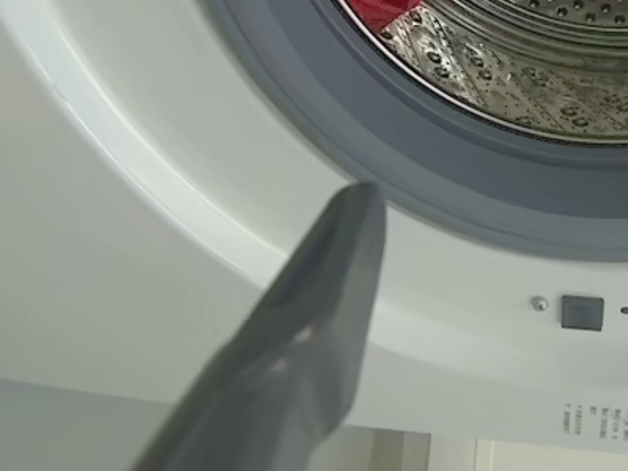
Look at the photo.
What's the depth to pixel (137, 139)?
40.6 cm
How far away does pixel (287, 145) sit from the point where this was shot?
38.1 cm
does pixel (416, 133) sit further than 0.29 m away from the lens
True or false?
true
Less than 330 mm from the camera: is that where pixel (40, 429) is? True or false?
false
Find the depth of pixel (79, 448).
81.6 cm
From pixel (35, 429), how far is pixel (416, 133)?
50.6 cm
